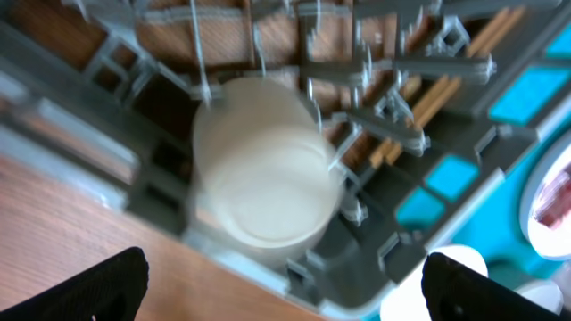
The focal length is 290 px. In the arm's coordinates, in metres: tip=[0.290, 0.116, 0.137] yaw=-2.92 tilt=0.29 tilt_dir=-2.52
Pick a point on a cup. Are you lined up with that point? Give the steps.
Cup: at (263, 174)
Spot straight below the gripper: (260, 204)
Offset right in the image ≈ 0.003 m
Offset up in the image ≈ 0.013 m
Image right, in the arm's axes = (cos(yaw), sin(yaw)) = (cos(-2.92), sin(-2.92)) = (-0.976, -0.220)
Image up, in the arm's axes = (-sin(yaw), cos(yaw)) = (0.220, -0.976)
Move = offset right × image right + offset up × image up = 0.003 × (-0.976, -0.220) + 0.013 × (0.220, -0.976) = (0.000, -0.013) m
New position = tip + move = (0.290, 0.116) + (0.000, -0.013) = (0.290, 0.103) m
Distance to move = √(0.000² + (-0.013)²) = 0.013 m
Lined up (within 0.02 m)? 0.013 < 0.02, so yes
